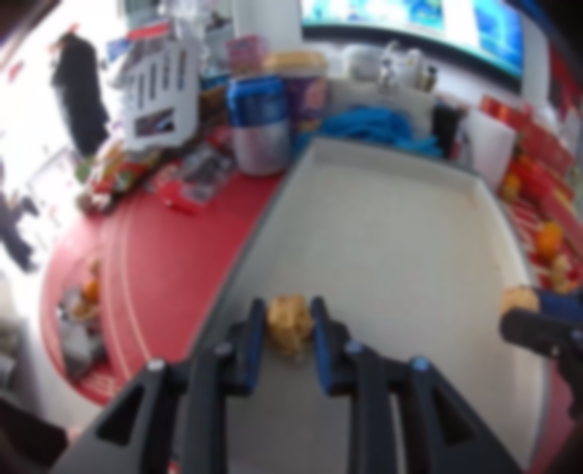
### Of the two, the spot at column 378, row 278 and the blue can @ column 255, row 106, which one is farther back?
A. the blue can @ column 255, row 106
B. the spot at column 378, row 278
A

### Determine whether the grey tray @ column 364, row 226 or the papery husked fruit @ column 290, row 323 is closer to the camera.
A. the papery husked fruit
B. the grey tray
A

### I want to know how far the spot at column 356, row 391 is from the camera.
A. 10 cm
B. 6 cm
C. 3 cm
B

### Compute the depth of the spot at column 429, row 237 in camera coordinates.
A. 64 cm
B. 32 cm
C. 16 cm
C

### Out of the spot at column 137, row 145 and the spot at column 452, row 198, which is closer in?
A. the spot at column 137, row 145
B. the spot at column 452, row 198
B

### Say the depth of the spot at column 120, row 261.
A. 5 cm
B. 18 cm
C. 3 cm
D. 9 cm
B

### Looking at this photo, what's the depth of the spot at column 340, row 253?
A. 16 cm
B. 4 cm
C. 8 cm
A

